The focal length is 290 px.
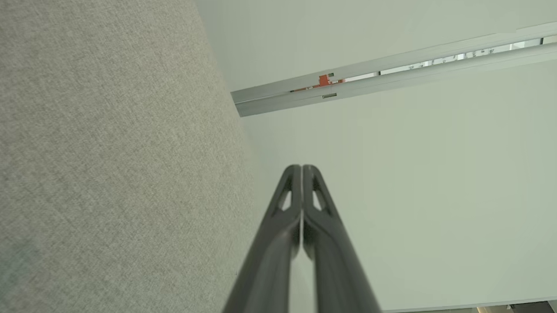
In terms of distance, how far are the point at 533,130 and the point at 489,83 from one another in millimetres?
193

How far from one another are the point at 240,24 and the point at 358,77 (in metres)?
0.301

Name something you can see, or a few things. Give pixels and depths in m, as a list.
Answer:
- pale wall (444,191): 0.814 m

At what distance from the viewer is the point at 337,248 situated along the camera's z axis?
0.068m

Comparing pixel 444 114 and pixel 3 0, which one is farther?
pixel 444 114

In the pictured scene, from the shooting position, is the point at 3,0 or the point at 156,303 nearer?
the point at 3,0

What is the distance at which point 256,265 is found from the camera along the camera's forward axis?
6.4 centimetres

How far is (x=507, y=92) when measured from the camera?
0.649 metres

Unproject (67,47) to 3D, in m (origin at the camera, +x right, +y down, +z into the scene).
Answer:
(-0.125, -0.065, 0.171)

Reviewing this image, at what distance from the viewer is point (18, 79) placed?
143 mm

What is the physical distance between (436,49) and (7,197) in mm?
733

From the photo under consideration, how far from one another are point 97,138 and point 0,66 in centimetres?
5.9

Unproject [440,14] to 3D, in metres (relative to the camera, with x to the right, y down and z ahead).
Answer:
(0.345, -0.303, 0.582)

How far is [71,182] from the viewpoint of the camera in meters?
0.161

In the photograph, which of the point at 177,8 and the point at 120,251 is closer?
the point at 120,251

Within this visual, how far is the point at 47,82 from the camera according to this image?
6.16 inches

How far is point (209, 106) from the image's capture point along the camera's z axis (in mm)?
332

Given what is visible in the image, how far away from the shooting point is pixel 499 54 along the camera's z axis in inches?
24.01
